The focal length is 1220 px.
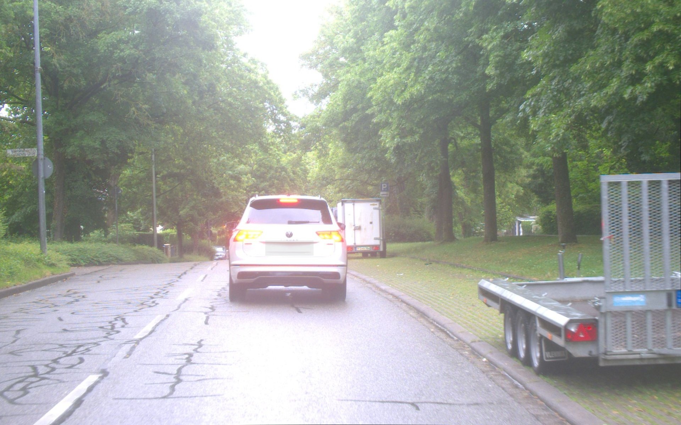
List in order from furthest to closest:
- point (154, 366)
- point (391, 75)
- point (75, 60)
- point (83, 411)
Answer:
point (75, 60), point (391, 75), point (154, 366), point (83, 411)

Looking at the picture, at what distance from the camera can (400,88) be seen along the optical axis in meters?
27.9

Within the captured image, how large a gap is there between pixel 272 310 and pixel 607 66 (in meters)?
7.36

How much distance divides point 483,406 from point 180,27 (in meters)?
40.4

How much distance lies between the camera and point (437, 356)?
11970 mm

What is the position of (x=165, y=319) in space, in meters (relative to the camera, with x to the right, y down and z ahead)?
(-2.22, 1.42, 15.57)

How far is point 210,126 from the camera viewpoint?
60430 millimetres

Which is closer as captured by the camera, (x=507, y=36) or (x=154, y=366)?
(x=154, y=366)

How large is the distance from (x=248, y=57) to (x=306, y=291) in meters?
36.0

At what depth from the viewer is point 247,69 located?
52288 mm

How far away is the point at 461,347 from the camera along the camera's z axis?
1275 cm

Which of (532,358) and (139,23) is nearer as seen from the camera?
(532,358)

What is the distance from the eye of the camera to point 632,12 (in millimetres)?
19794

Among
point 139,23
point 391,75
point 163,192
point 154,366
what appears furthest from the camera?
point 163,192

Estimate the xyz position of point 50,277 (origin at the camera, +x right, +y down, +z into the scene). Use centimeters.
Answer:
(-651, 155, 2750)

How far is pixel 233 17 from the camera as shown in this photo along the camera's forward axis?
51.2m

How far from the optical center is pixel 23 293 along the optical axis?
23.4 m

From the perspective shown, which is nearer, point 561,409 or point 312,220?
point 561,409

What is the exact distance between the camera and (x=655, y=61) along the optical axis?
19.5 m

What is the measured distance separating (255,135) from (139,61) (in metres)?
9.44

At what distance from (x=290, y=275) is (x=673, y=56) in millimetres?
6953

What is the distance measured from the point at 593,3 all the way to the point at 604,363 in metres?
13.2

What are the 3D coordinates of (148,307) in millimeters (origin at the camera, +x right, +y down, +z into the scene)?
(-2789, 1457, 17892)
